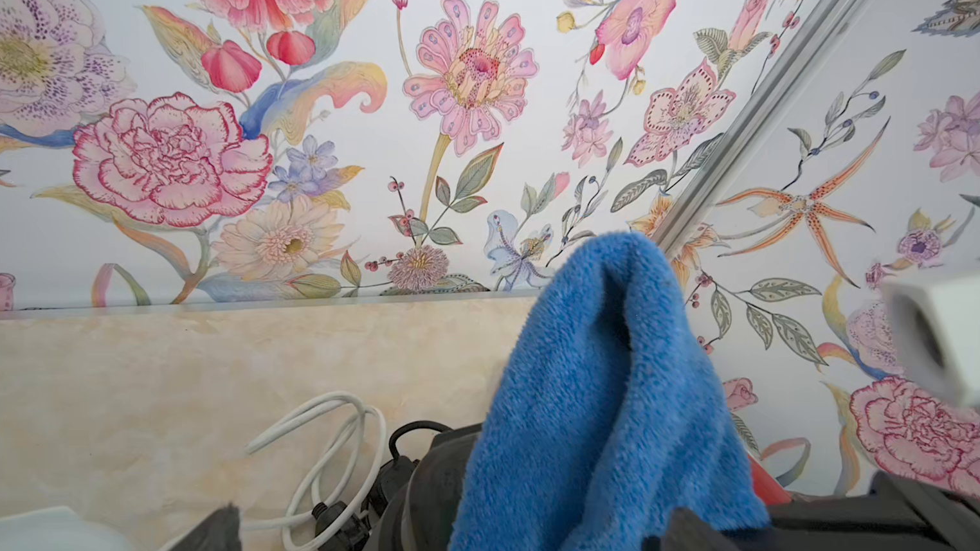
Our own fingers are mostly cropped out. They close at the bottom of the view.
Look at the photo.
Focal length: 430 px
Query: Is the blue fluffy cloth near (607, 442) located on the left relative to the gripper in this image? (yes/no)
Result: no
